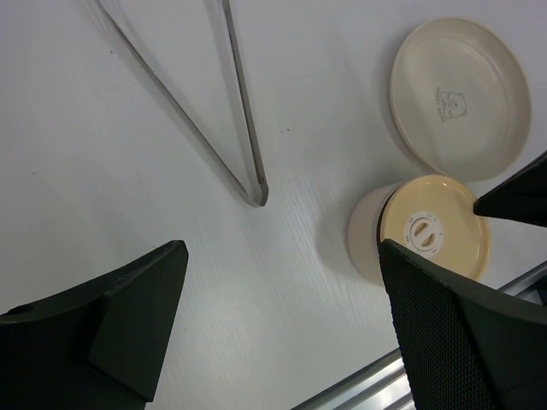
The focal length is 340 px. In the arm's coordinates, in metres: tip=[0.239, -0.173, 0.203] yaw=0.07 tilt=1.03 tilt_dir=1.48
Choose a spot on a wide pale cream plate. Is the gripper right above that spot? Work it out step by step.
Wide pale cream plate: pixel (460, 94)
Spot straight below the gripper: (232, 249)
Error right in the image ≈ 0.278 m
Error up in the image ≈ 0.191 m
Image right, in the arm's axes = (cos(yaw), sin(yaw)) = (cos(0.07), sin(0.07)) = (0.998, 0.070)
Image up, in the arm's axes = (-sin(yaw), cos(yaw)) = (-0.070, 0.998)
Move = error right × image right + error up × image up = 0.278 × (0.998, 0.070) + 0.191 × (-0.070, 0.998) = (0.264, 0.210) m
Target = tip + move = (0.239, -0.173) + (0.264, 0.210) = (0.503, 0.037) m
Distance to move = √(0.264² + 0.210²) = 0.337 m
Lined up (within 0.02 m)? 0.337 ≥ 0.02, so no
